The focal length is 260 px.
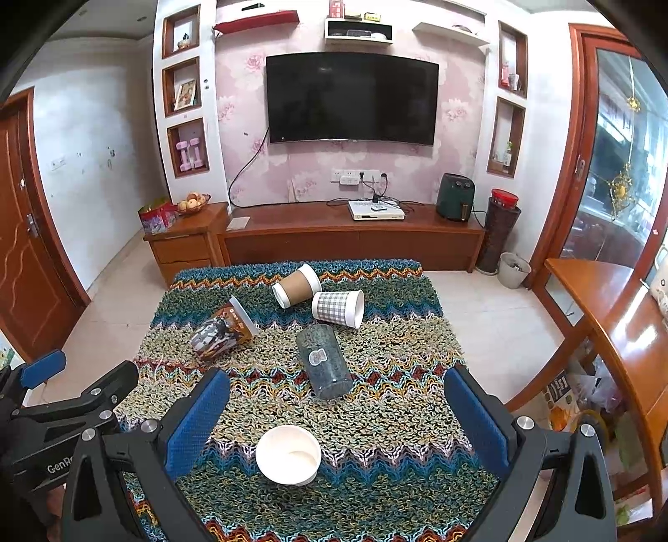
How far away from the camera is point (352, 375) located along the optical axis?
407mm

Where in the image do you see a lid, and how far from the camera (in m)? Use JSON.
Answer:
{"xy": [244, 317], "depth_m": 0.412}

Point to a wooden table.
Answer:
(617,316)

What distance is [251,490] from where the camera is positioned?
0.848 feet

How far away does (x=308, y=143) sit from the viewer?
1.461m

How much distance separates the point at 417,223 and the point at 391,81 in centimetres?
95.1

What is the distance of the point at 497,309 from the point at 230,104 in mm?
2174

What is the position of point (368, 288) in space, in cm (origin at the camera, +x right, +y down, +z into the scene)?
(6.7, -1.2, 57.4)

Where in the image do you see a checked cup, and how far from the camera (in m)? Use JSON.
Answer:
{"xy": [338, 309], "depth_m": 0.453}

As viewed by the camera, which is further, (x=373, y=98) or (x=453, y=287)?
(x=453, y=287)

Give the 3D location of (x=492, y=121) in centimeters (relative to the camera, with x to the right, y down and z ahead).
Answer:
(107.6, -120.6, 125.0)

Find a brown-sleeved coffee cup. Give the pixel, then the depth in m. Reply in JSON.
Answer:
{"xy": [296, 284], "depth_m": 0.498}

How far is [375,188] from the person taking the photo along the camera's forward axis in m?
1.692

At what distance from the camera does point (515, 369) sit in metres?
1.101

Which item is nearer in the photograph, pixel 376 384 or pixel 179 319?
pixel 376 384

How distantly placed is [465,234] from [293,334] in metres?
1.469

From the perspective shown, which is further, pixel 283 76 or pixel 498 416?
pixel 283 76

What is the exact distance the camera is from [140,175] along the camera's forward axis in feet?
6.553

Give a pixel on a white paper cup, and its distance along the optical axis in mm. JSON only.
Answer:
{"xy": [289, 454], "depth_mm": 262}

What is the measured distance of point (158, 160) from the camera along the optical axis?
226.5 cm

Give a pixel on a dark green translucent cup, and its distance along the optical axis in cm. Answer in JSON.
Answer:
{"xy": [323, 362], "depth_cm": 36.0}

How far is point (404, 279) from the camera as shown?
23.50 inches
